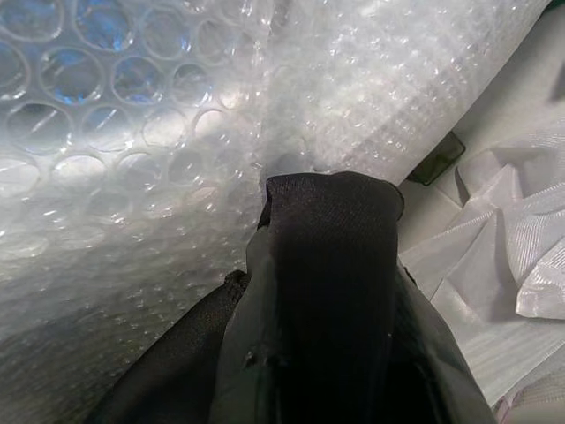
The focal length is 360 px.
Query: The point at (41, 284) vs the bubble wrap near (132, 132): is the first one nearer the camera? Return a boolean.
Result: false
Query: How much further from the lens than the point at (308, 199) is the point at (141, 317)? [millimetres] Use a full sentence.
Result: Subtracting the depth of the point at (308, 199) from that of the point at (141, 317) gives 67 millimetres.
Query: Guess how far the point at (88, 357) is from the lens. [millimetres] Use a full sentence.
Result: The point at (88, 357) appears at a camera distance of 149 millimetres.
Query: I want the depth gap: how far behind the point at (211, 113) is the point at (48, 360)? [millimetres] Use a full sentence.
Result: The front-to-back separation from the point at (211, 113) back to the point at (48, 360) is 51 millimetres.
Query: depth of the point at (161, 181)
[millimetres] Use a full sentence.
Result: The point at (161, 181) lies at roughly 89 millimetres from the camera.
